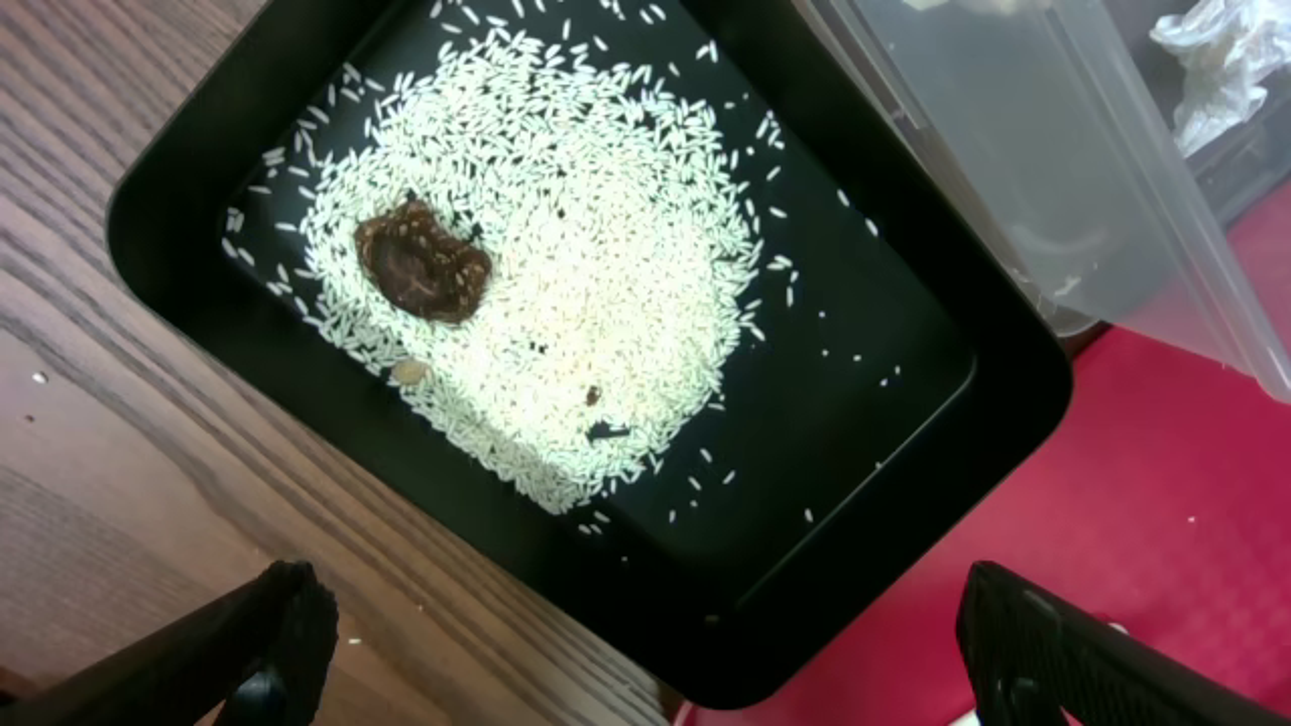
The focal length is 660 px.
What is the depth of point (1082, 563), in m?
0.302
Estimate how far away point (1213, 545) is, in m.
0.310
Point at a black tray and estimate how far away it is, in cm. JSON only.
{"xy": [872, 442], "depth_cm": 27.0}
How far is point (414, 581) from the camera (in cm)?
26.2
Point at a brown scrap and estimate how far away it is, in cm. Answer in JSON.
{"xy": [428, 271], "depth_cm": 20.5}
